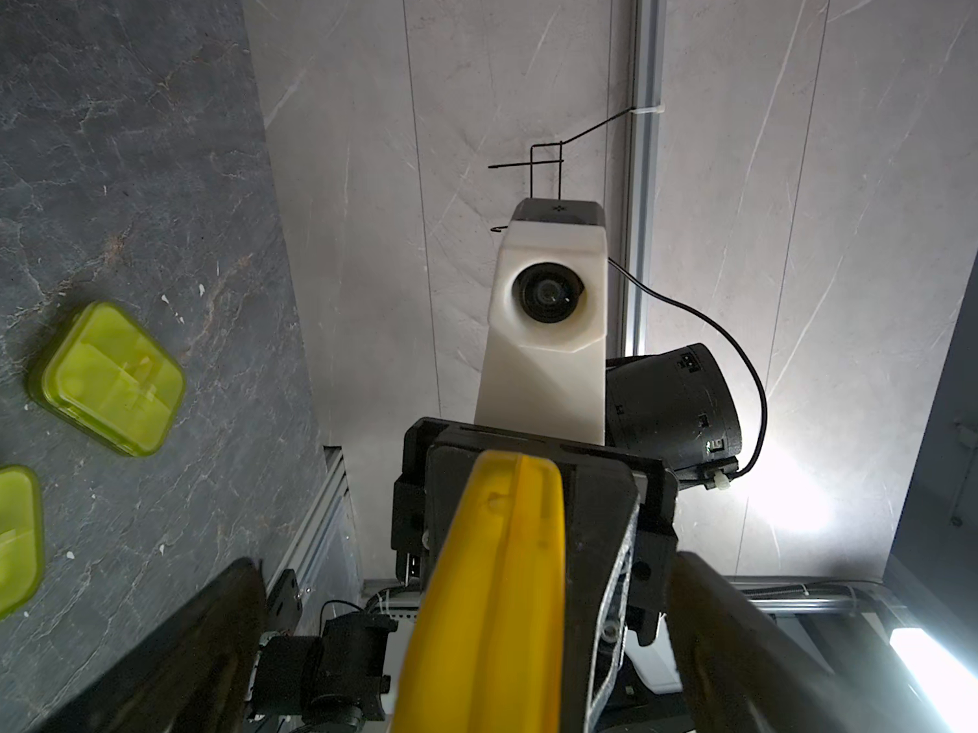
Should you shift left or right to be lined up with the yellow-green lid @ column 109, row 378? left
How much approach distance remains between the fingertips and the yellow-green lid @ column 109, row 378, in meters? 0.177m
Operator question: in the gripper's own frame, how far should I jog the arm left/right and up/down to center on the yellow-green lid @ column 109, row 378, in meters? left 0.229m; down 0.060m
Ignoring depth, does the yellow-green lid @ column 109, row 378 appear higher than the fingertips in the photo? yes
